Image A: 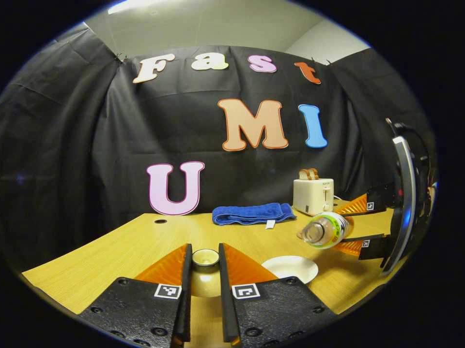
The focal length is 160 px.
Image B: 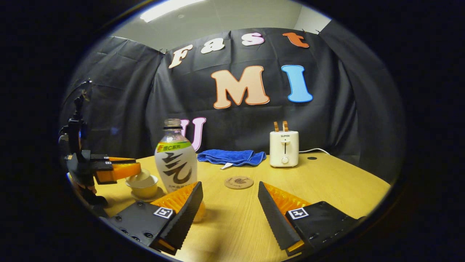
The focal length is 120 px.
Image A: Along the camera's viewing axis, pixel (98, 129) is 0.550m out.
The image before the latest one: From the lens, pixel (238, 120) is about 0.743m away.
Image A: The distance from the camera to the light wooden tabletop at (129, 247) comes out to 0.287m.
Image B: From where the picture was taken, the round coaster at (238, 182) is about 0.356m away.
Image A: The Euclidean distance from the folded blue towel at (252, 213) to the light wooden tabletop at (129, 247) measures 0.464m.
